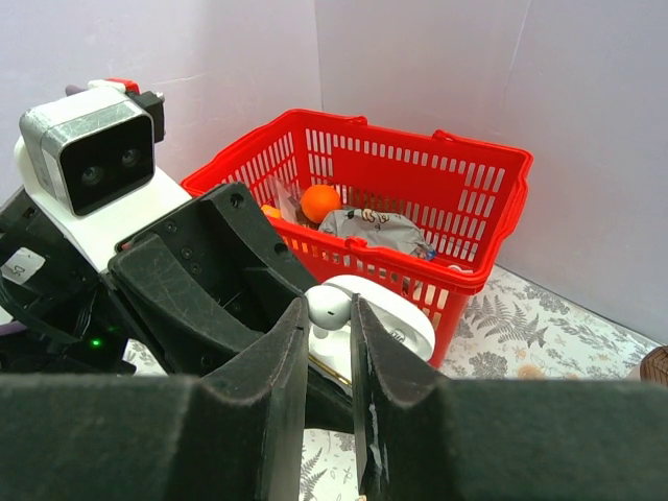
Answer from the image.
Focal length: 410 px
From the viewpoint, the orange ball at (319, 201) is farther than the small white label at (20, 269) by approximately 21.9 inches.
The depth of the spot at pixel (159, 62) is 25.9 inches.
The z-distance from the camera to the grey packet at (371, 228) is 25.0 inches.
